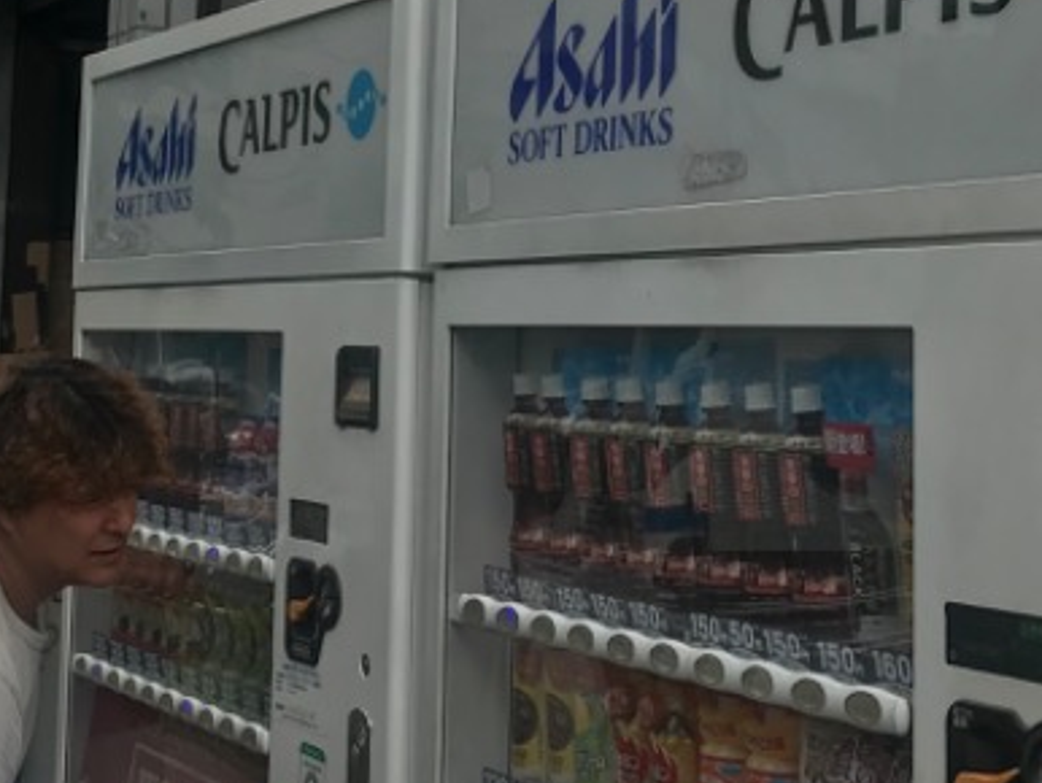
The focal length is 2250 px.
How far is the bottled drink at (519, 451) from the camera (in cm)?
343.2
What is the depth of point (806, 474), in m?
2.82
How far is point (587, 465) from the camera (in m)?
3.25
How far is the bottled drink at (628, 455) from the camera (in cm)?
316.0
